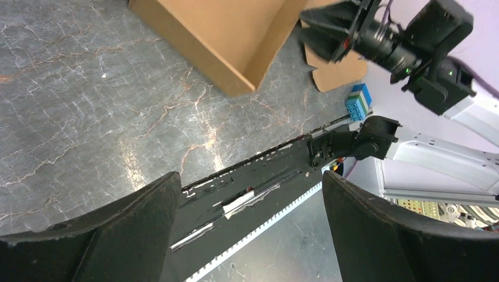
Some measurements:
Determine how far the end effector tips are from the cardboard seen at x=228, y=33.
33.8 centimetres
